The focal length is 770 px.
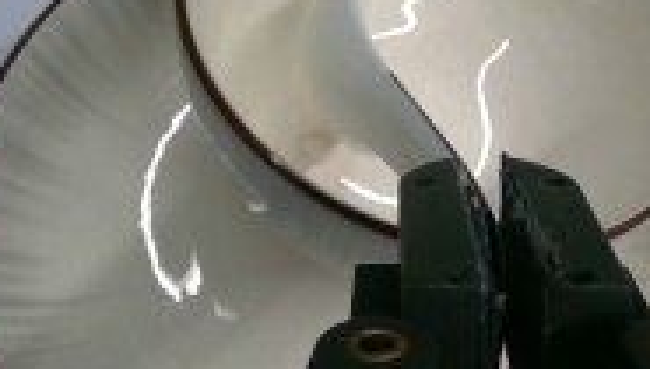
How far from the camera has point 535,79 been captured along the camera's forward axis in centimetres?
19.4

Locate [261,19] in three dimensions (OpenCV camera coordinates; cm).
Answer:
(-1.4, -3.8, 18.0)

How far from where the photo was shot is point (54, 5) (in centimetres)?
19.1

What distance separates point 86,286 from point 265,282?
41 millimetres

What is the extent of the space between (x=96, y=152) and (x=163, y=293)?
39 millimetres

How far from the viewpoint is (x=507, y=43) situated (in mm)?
196

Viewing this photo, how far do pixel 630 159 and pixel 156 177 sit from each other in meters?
0.12

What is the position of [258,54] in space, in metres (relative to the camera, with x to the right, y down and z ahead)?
(-0.015, -0.030, 0.181)

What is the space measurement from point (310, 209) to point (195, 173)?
0.249 ft

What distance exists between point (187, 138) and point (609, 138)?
0.354ft

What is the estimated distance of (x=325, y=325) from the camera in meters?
0.19

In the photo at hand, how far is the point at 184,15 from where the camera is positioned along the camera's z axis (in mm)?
145

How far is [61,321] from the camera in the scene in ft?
0.57

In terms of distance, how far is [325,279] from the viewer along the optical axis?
0.644ft

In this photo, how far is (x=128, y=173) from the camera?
19.9cm

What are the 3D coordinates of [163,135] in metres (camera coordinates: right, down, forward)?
(-0.041, -0.013, 0.205)

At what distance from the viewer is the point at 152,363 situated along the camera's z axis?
0.18 metres
